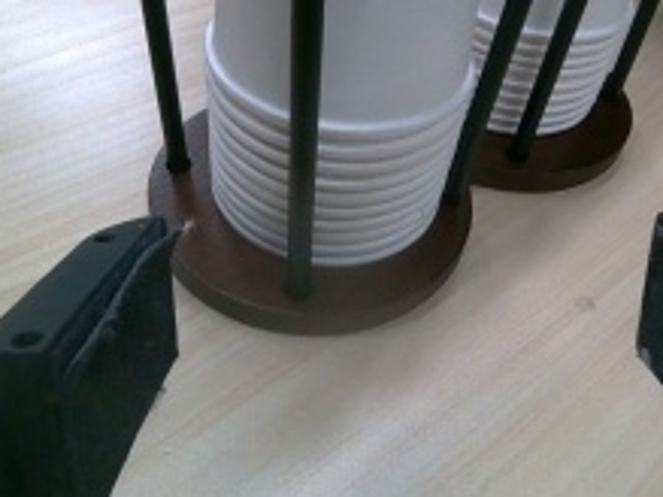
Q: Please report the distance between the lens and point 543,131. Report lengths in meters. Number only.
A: 0.244
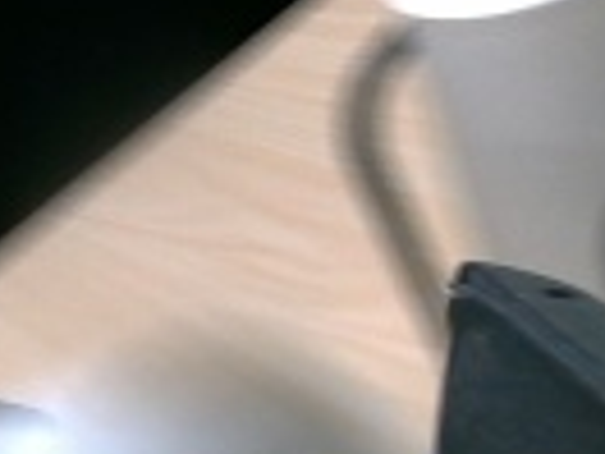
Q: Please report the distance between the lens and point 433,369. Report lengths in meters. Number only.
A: 0.332
